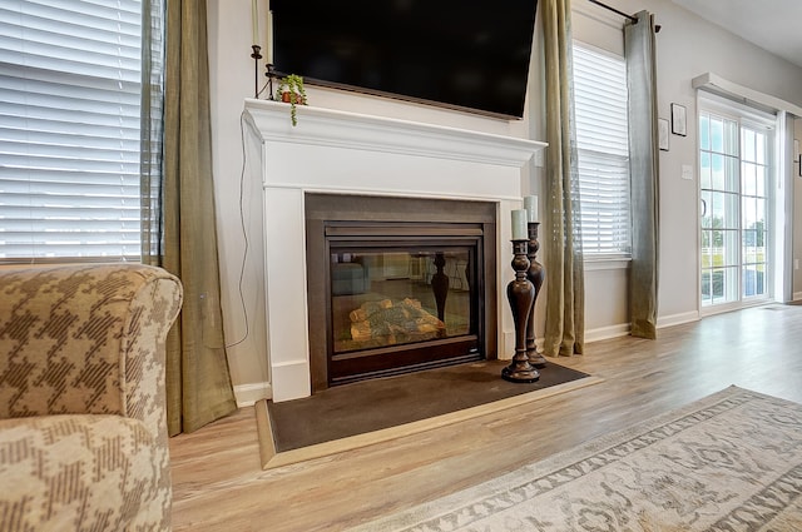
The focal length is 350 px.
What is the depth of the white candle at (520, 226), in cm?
183.0
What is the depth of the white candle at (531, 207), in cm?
190.6
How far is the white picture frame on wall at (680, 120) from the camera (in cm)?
315.0
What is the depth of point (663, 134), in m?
3.049
